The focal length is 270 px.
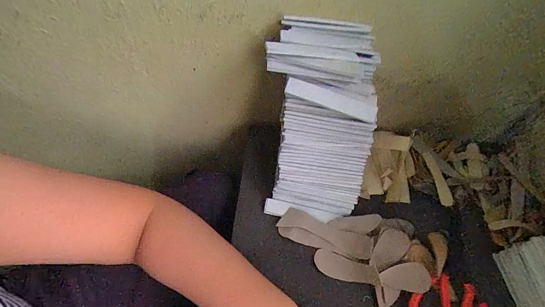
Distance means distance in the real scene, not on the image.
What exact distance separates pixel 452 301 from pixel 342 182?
7.15 inches

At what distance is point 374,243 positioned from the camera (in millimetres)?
332

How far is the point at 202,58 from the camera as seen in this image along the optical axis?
0.387 m

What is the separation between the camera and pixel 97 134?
21.16 inches

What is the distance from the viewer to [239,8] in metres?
0.341

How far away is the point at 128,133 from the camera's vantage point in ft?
1.731

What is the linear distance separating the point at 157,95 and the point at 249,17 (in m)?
0.209

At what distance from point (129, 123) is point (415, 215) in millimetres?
509

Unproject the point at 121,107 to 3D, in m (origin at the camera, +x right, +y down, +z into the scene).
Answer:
(-0.265, -0.081, 0.467)

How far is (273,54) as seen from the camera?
0.957 ft

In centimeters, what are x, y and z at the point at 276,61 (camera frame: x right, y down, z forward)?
(0.4, -10.2, 29.5)

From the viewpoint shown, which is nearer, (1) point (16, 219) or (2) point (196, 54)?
(1) point (16, 219)

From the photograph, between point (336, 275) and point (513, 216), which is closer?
point (336, 275)

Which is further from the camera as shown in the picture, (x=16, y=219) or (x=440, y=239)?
(x=440, y=239)

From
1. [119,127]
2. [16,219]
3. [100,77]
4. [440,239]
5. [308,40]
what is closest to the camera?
[16,219]

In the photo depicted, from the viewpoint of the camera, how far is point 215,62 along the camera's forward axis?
0.387 metres

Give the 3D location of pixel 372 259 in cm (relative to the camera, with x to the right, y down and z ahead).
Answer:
(11.8, 12.5, 31.5)

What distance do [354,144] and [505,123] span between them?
0.292 meters

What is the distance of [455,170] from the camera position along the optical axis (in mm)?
407

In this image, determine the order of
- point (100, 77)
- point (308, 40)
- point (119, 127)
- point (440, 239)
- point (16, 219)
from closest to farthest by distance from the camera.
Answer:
point (16, 219)
point (308, 40)
point (440, 239)
point (100, 77)
point (119, 127)

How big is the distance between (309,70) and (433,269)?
0.281m

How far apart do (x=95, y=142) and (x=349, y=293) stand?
55.5 centimetres

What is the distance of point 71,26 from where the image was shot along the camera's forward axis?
0.371 m
